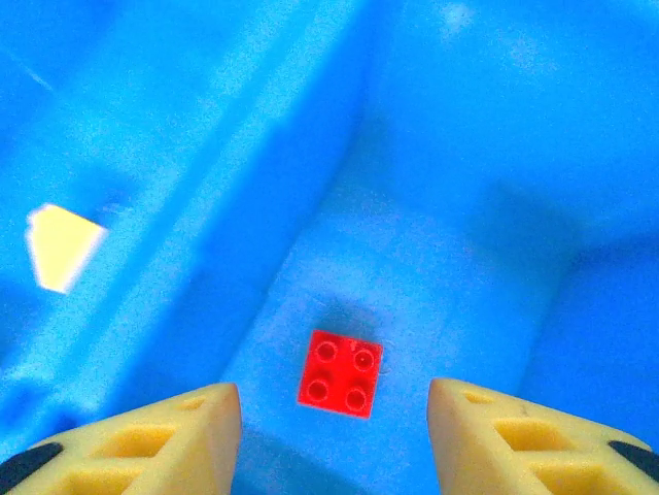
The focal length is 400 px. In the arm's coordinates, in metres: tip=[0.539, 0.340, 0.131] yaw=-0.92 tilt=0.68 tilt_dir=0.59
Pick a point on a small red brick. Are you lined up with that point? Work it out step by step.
Small red brick: pixel (341, 372)
Going straight down, the gripper lands at: (327, 376)
Gap right in the image ≈ 0.006 m
Gap up in the image ≈ 0.002 m
Image right, in the arm's axes = (cos(yaw), sin(yaw)) = (cos(-0.92), sin(-0.92)) = (0.606, -0.796)
Image up, in the arm's axes = (-sin(yaw), cos(yaw)) = (0.796, 0.606)
Move = gap right × image right + gap up × image up = 0.006 × (0.606, -0.796) + 0.002 × (0.796, 0.606) = (0.005, -0.004) m
New position = tip + move = (0.539, 0.340) + (0.005, -0.004) = (0.544, 0.336) m
Length of the move = √(0.005² + (-0.004)²) = 0.006 m
Lined up (within 0.02 m)? 0.006 < 0.02, so yes
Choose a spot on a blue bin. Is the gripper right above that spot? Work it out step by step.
Blue bin: pixel (206, 155)
Going straight down, the gripper lands at: (327, 376)
Gap right in the image ≈ -0.029 m
Gap up in the image ≈ 0.056 m
Image right, in the arm's axes = (cos(yaw), sin(yaw)) = (cos(-0.92), sin(-0.92)) = (0.606, -0.796)
Image up, in the arm's axes = (-sin(yaw), cos(yaw)) = (0.796, 0.606)
Move = gap right × image right + gap up × image up = -0.029 × (0.606, -0.796) + 0.056 × (0.796, 0.606) = (0.027, 0.057) m
New position = tip + move = (0.539, 0.340) + (0.027, 0.057) = (0.566, 0.397) m
Length of the move = √(0.027² + 0.057²) = 0.063 m
Lined up (within 0.02 m)? 0.063 ≥ 0.02, so no
